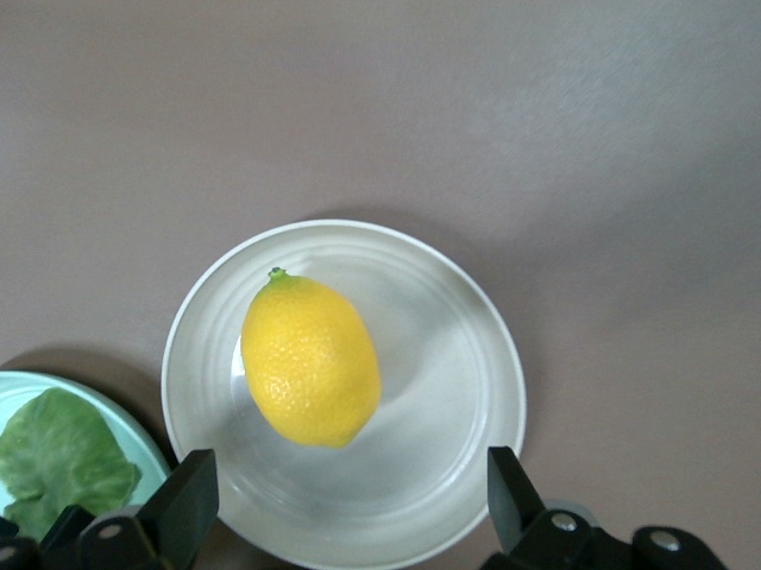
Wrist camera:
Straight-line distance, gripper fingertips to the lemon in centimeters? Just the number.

5.5

